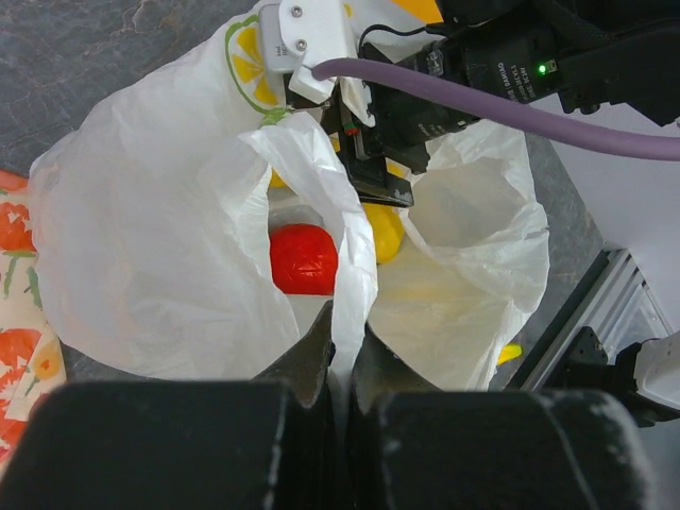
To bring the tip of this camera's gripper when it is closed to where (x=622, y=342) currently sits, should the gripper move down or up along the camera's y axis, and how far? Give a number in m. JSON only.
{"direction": "down", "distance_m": 0.126}

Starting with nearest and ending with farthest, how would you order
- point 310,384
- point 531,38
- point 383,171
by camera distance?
1. point 310,384
2. point 531,38
3. point 383,171

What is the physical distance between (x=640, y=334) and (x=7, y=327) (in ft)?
2.87

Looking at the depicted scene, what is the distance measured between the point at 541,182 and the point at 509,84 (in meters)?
0.49

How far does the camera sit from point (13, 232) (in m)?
0.30

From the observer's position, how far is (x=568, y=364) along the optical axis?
0.60 metres

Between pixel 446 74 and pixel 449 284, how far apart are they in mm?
174

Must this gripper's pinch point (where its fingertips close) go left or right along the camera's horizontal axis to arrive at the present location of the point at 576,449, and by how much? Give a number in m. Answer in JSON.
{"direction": "right", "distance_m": 0.019}

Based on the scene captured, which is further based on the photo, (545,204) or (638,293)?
(638,293)

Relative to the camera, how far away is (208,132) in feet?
0.74

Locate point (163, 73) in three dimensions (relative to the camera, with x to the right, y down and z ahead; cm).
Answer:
(-9.9, -9.9, 22.4)

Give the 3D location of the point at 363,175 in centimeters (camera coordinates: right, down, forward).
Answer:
(1.1, -5.2, 26.7)

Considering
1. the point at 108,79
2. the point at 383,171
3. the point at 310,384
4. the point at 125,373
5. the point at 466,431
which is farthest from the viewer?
the point at 108,79

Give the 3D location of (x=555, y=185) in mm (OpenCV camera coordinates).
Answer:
(344, -117, 681)

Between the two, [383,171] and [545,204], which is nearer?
[383,171]

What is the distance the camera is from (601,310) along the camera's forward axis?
26.79 inches

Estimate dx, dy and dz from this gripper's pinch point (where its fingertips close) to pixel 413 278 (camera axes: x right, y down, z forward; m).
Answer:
(0.063, 0.002, 0.231)

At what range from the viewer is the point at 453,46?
240 millimetres

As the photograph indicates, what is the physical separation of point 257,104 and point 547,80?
154mm

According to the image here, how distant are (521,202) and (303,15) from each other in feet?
0.74

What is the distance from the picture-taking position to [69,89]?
354mm

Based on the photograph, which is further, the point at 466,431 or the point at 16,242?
the point at 16,242

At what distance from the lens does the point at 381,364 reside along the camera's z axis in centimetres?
8.9

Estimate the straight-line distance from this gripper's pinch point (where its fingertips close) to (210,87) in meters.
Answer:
0.15

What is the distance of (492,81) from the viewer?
0.23 m

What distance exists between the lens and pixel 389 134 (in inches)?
10.68

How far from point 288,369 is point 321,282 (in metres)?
0.29
